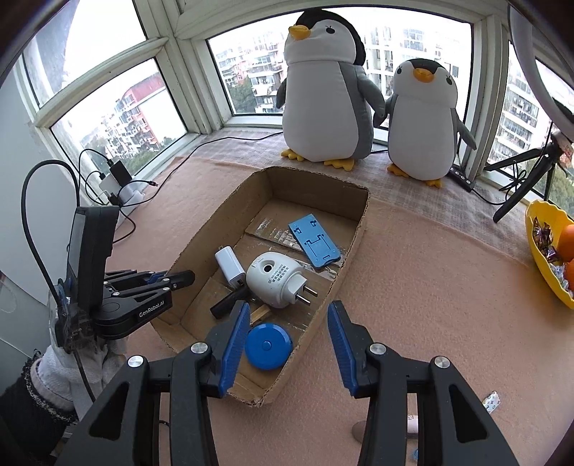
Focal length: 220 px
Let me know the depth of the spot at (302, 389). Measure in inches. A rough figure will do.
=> Its depth is about 8 in.
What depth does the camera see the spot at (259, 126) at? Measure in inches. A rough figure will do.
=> Around 21 in.
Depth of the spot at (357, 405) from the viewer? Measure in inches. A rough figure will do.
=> Somewhere near 7 in.
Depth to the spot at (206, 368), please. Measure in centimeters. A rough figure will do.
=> That's 7 cm.
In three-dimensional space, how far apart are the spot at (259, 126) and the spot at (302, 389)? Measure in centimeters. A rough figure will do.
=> I'd say 60 cm.
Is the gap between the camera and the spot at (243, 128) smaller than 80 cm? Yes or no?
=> yes
